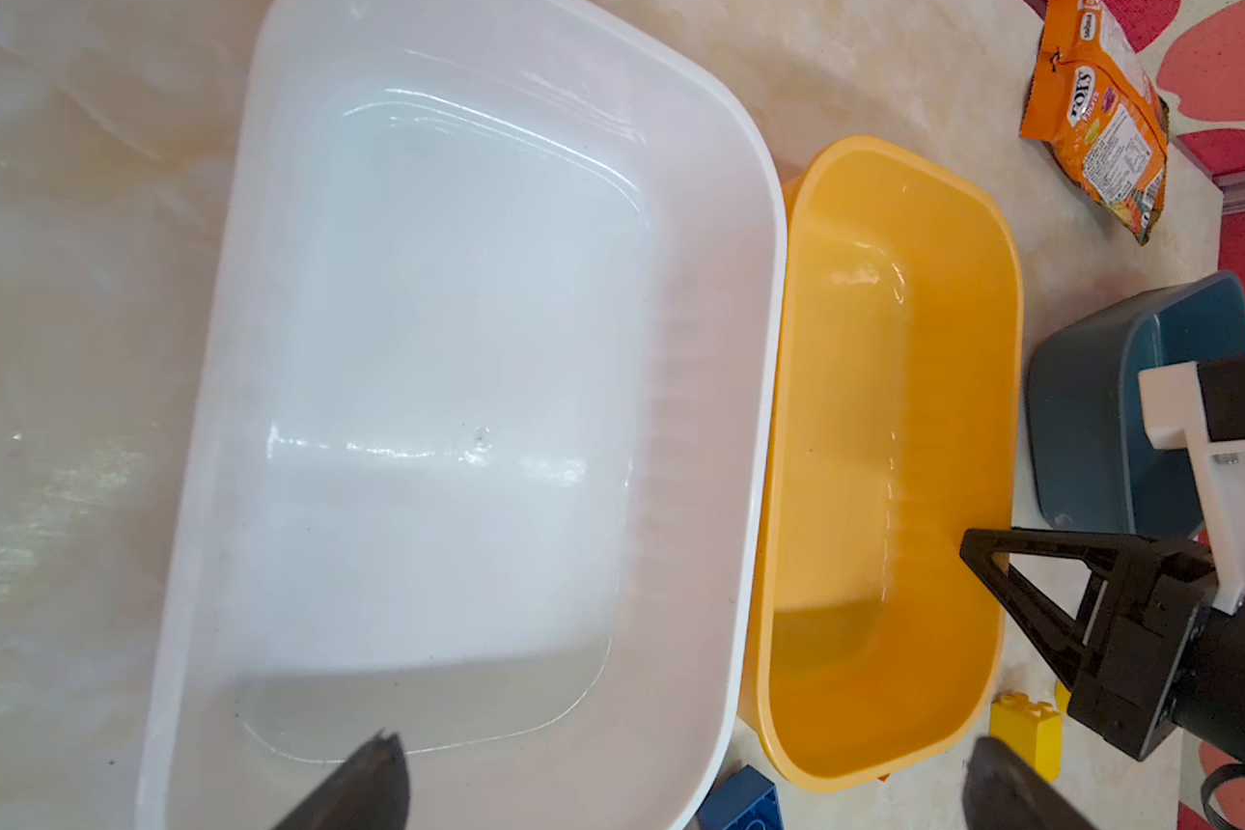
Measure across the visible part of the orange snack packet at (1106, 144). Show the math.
True size ≈ 16.9 cm
Edges: (1043, 33), (1153, 224)
Size in the image = √((1153 - 1043)² + (224 - 33)²) = 220 px
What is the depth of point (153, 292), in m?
0.185
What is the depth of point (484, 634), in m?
0.238
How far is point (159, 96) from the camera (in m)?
0.185
